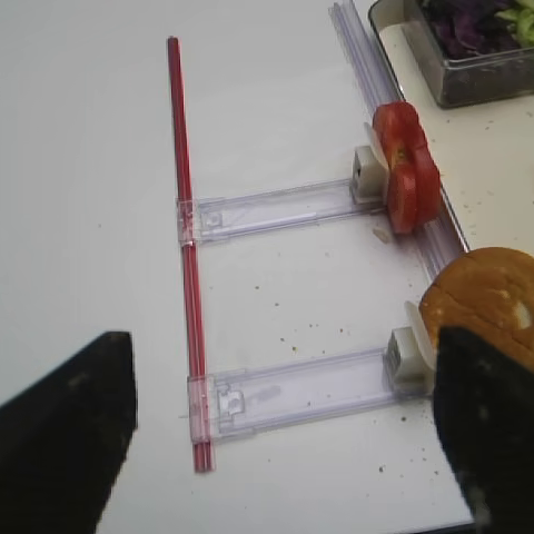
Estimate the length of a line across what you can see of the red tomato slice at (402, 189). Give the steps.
Real span ≈ 4.6 cm
Edges: (402, 164), (402, 234)
Apparent span = 234 - 164 = 70 px
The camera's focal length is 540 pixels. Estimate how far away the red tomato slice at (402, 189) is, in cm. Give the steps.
Depth = focal length × real span / apparent span = 540 × 4.6 / 70 = 35.5 cm
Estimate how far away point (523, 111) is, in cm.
44.4
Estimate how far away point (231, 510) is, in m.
0.300
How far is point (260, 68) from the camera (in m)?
0.501
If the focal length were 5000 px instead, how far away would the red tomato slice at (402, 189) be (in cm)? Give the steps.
Depth = focal length × real span / apparent span = 5000 × 4.6 / 70 = 328.6 cm
